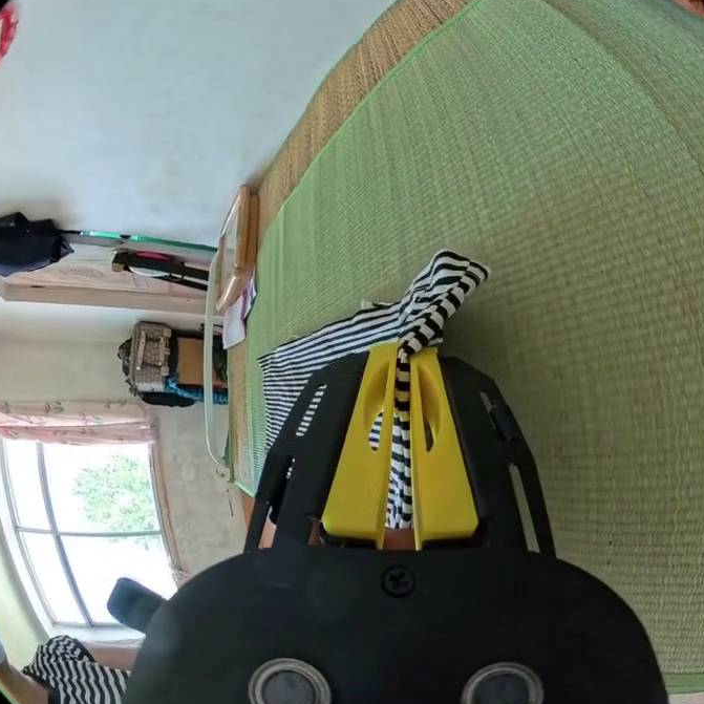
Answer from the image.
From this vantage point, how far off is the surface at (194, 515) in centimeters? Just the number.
304.0
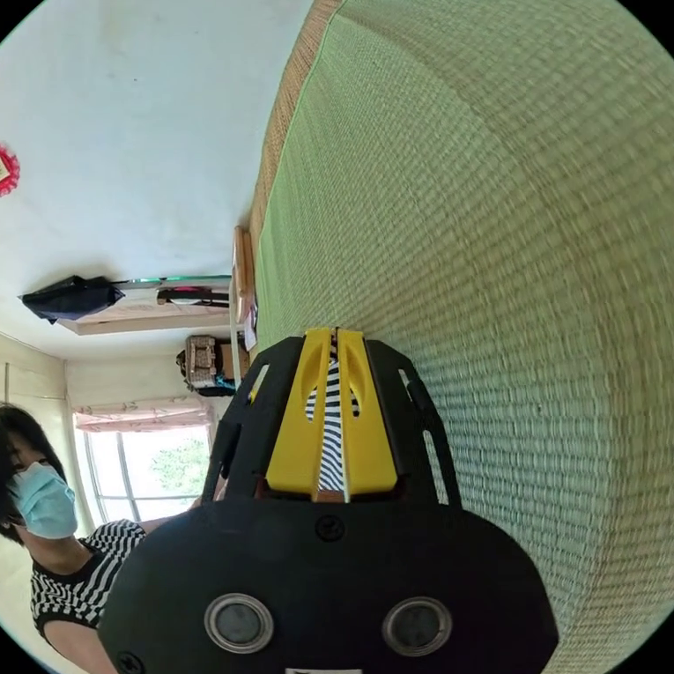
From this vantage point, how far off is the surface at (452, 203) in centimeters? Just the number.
13.1
